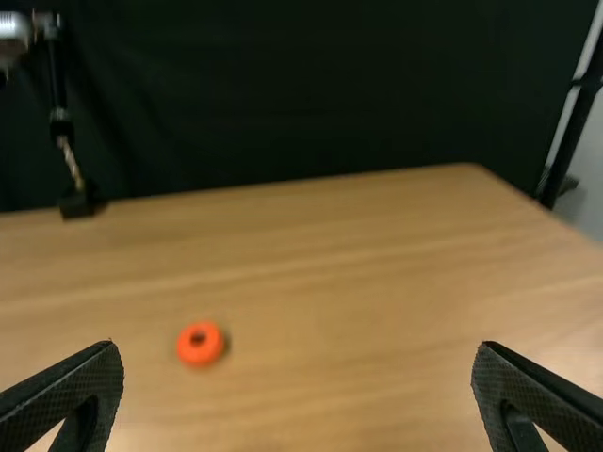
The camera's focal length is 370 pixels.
<question>Report the depth value at pixel (19, 23).</question>
<answer>It's 410 mm away.</answer>
<question>What's the spatial distance between pixel (310, 81) and pixel (426, 399)?</question>
<answer>Straight line: 560 mm.</answer>
<question>Along the viewing direction, how far away is pixel (310, 81)?</question>
<answer>Somewhere near 671 mm.</answer>
<question>Which object has the greater depth, pixel (488, 72) or pixel (280, 295)?</question>
<answer>The farther one is pixel (488, 72).</answer>
<question>Need to know if pixel (354, 367) is further from the camera than pixel (82, 201). Reply YES or NO.</question>
<answer>NO.</answer>
<question>Range to pixel (426, 399)?</question>
<answer>Pixel (426, 399) sits about 303 mm away.</answer>
